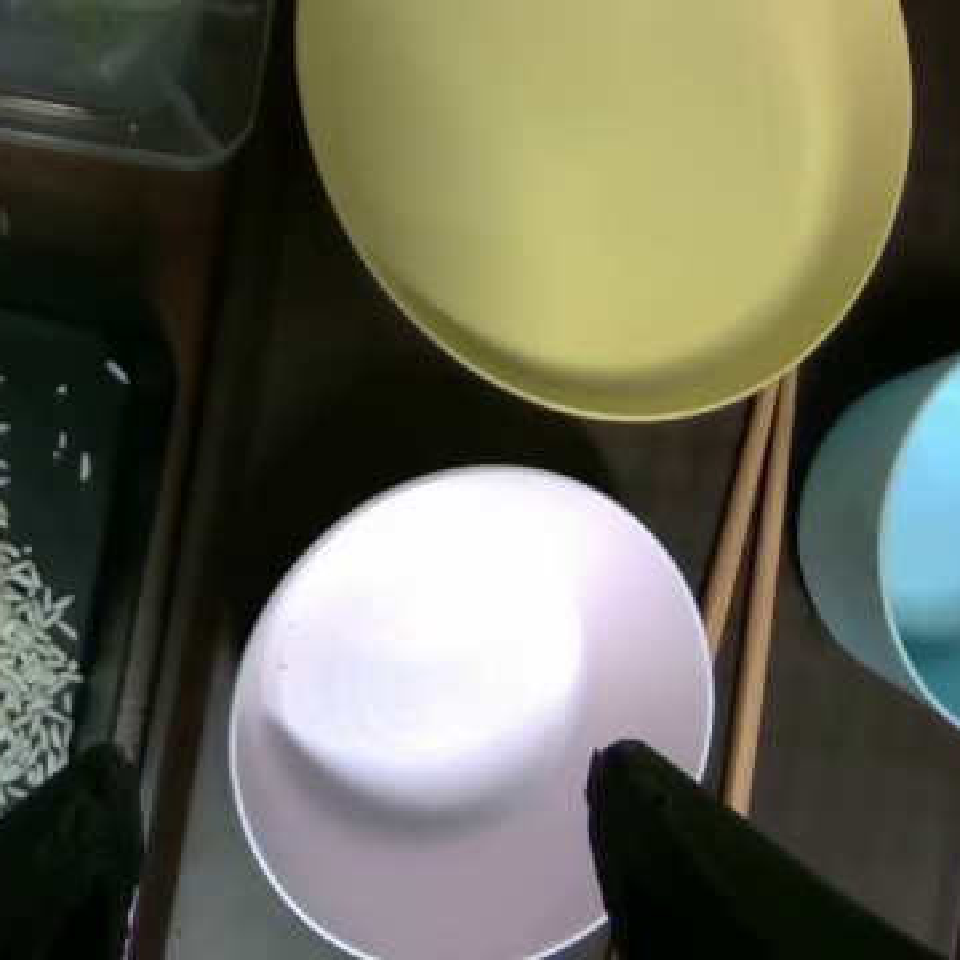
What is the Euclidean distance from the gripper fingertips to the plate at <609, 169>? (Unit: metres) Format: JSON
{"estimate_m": 0.213}
